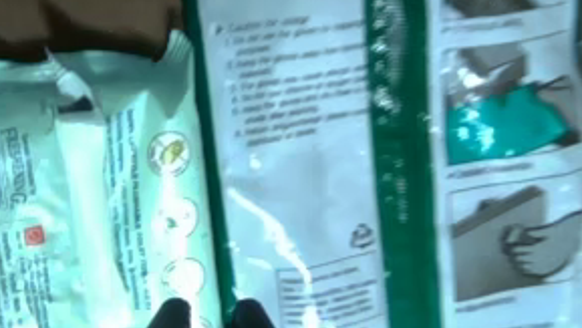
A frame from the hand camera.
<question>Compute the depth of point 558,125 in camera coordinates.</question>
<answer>about 22.9 centimeters</answer>
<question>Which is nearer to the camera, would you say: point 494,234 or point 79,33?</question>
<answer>point 79,33</answer>
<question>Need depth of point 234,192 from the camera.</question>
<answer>about 20.2 centimeters</answer>
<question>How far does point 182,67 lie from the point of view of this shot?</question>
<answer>about 18.2 centimeters</answer>
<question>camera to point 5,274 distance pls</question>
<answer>about 16.8 centimeters</answer>
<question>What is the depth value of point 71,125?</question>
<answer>about 16.6 centimeters</answer>
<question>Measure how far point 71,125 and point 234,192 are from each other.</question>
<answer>about 5.7 centimeters</answer>
